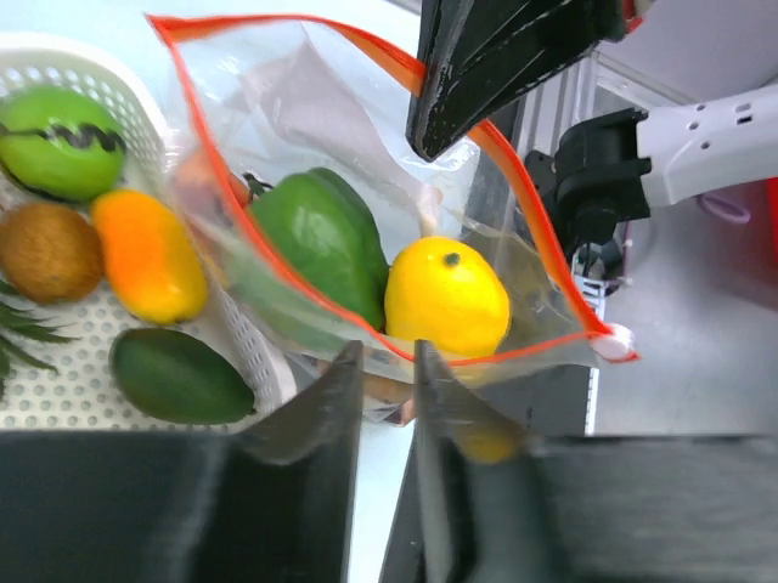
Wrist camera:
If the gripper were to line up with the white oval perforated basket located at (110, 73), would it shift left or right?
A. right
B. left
B
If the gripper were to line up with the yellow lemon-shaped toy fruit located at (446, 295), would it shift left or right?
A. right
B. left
A
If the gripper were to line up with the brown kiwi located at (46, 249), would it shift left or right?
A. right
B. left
B
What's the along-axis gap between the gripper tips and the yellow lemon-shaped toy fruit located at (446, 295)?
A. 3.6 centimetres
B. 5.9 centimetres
B
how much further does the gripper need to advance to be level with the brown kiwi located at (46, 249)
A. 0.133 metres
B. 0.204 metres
A
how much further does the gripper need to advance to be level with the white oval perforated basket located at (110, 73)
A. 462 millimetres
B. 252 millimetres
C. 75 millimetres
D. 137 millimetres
B
